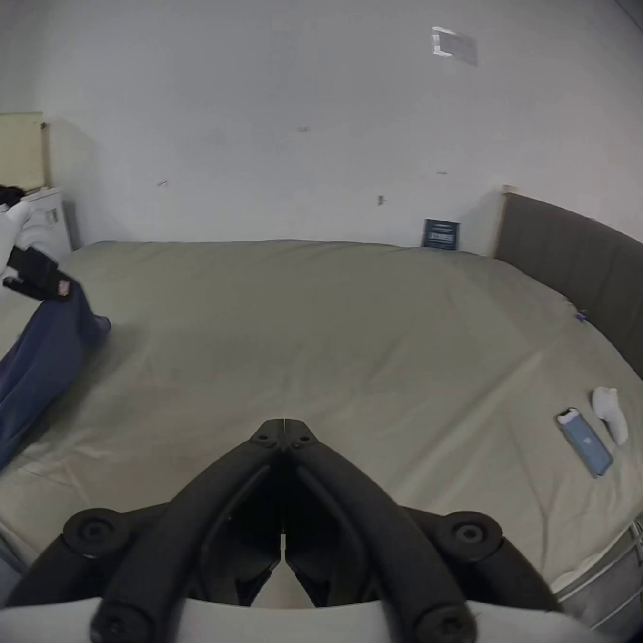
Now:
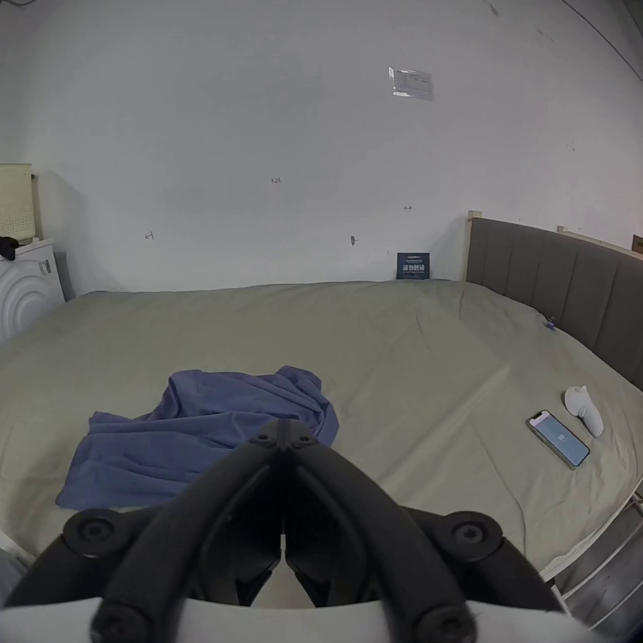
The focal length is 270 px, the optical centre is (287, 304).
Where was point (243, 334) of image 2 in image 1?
[258, 290]
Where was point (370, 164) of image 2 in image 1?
[404, 123]
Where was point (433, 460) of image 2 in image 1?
[462, 452]
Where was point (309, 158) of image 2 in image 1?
[339, 111]
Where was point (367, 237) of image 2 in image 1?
[395, 199]
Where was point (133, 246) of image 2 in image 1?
[145, 195]
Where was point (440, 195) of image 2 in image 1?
[475, 165]
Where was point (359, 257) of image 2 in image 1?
[384, 219]
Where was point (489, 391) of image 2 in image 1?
[520, 379]
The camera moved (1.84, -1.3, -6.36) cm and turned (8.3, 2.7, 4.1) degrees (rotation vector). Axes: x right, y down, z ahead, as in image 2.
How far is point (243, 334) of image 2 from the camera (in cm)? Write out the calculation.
Same point in image 1: (258, 290)
Lens distortion: small
With the camera's turn undone = (258, 290) rotated by (-8.3, -2.7, -4.1) degrees = (245, 332)
Shift in x = 245 − 243 = 2 px, too small to triangulate
Estimated depth ≈ 73.8 cm
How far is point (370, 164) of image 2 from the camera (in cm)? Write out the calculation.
Same point in image 1: (404, 123)
Lens distortion: too large to triangulate
Estimated depth ≈ 106.6 cm
